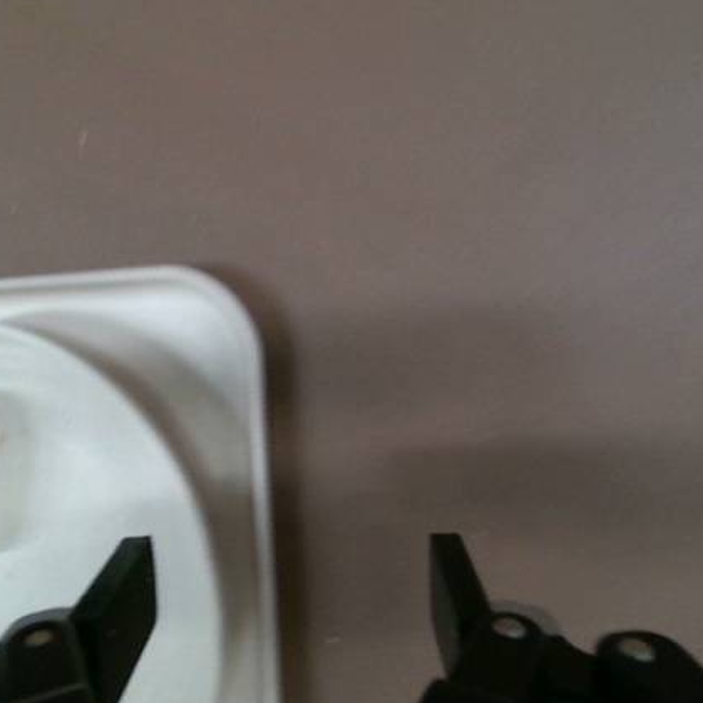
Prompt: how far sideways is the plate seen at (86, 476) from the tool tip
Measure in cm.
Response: Around 8.2 cm to the left.

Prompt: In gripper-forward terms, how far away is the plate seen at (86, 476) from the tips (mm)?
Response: I'd say 80 mm.

